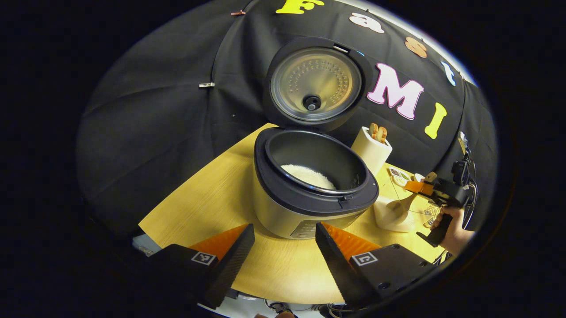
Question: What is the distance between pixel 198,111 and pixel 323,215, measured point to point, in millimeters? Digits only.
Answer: 861

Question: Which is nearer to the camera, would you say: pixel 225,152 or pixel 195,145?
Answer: pixel 225,152

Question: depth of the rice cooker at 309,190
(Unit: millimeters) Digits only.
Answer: 184

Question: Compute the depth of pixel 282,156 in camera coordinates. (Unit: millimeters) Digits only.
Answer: 337

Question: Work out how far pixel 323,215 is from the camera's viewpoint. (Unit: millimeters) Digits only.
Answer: 161

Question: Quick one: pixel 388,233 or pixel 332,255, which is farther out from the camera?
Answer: pixel 388,233

